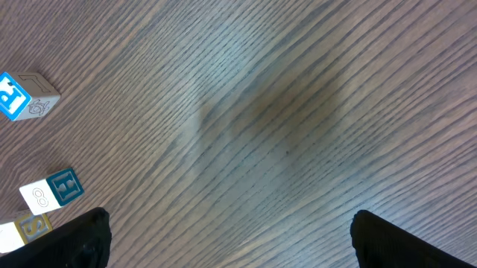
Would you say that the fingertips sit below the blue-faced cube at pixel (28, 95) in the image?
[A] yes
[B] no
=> [A]
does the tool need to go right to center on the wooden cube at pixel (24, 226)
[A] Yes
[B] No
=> [B]
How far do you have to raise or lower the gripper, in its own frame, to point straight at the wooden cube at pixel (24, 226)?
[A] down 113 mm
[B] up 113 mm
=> [A]
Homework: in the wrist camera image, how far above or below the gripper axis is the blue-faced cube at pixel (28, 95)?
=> up 16 mm
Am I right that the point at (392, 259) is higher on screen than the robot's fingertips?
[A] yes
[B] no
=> [B]
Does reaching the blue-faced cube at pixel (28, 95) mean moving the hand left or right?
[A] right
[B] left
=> [B]
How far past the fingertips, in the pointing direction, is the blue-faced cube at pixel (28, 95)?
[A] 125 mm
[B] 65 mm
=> [A]
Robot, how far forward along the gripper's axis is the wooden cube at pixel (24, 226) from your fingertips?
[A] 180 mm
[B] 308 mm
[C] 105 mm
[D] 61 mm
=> [C]
